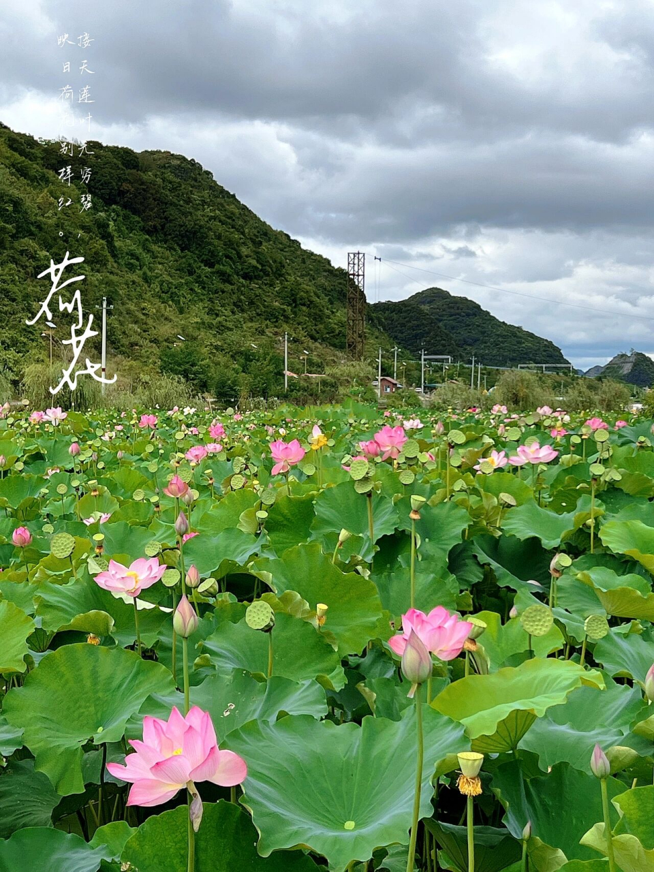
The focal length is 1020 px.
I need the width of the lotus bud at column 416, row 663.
around 5 cm
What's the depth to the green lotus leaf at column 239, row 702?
around 222 cm
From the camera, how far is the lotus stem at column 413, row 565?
around 262 cm
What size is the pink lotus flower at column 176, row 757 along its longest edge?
around 20 cm
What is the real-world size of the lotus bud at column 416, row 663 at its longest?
around 11 cm
